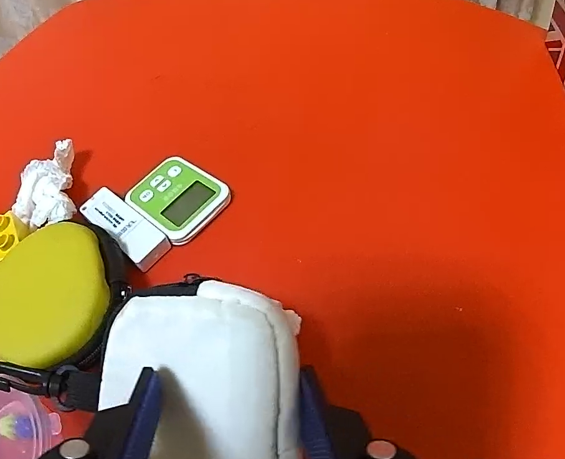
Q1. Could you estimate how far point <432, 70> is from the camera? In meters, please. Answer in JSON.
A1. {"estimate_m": 0.250}

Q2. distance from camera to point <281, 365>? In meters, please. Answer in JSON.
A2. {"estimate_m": 0.104}

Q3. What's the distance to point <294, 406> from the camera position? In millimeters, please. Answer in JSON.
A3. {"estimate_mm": 101}

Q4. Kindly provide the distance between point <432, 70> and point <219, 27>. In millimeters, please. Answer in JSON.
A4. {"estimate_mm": 182}

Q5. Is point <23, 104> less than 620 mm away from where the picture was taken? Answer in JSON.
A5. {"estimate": true}

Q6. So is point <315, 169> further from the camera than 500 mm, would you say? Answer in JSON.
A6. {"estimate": false}

